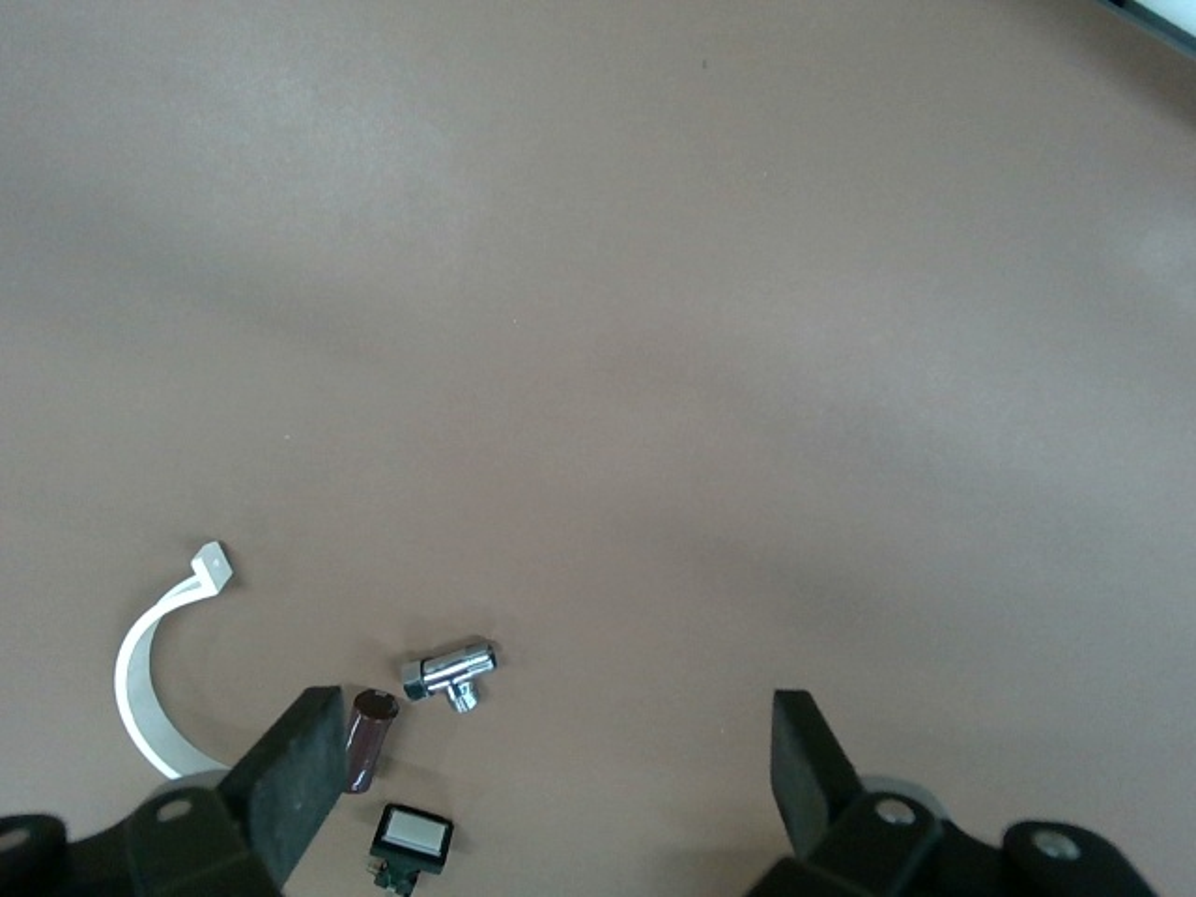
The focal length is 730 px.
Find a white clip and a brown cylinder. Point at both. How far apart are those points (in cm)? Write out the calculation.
White clip: pixel (176, 757), depth ≈ 47.2 cm
Brown cylinder: pixel (376, 709), depth ≈ 46.5 cm
Offset in the image plane ≈ 13.9 cm
Depth offset = 47.2 - 46.5 = 0.7 cm
Distance = √(offset in the image plane² + depth offset²) = √(13.9² + 0.7²) = 13.9 cm
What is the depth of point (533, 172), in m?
0.40
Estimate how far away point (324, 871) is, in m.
0.52
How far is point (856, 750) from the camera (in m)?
0.50
